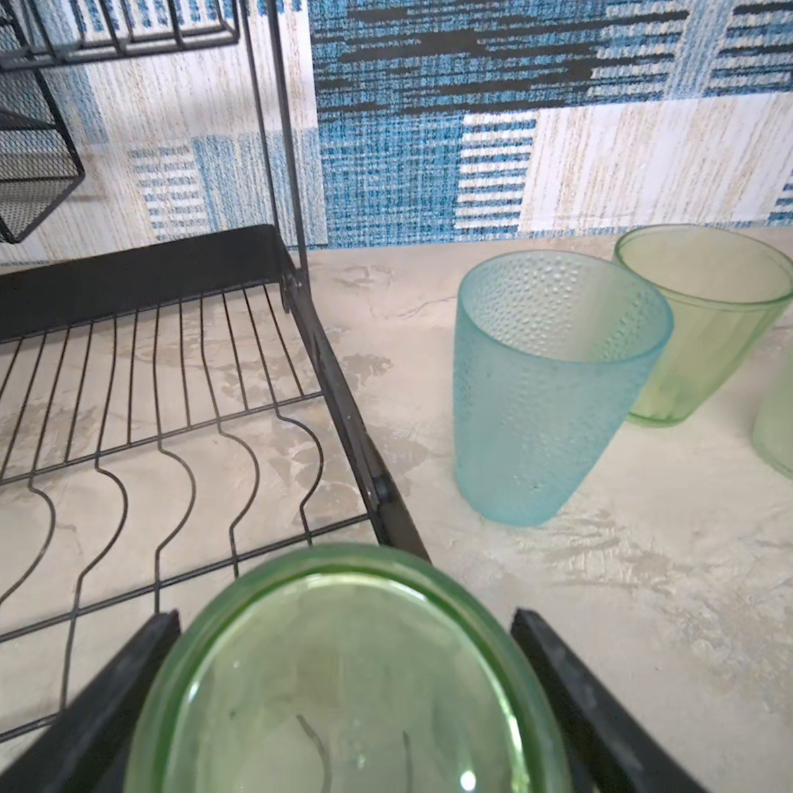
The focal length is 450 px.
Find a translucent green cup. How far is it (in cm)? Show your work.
Location: (726, 279)
Edge pixels: (705, 227), (719, 386)
Apparent size = sqrt((719 - 705)^2 + (386 - 227)^2) = 160 px
True size ≈ 9.1 cm
Distance from the camera = focal length * true size / apparent size = 450 * 9.1 / 160 = 25.6 cm
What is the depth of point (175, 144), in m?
0.452
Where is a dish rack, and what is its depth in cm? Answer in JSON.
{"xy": [127, 389], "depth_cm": 32.2}
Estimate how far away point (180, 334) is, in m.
0.373
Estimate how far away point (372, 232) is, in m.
0.498
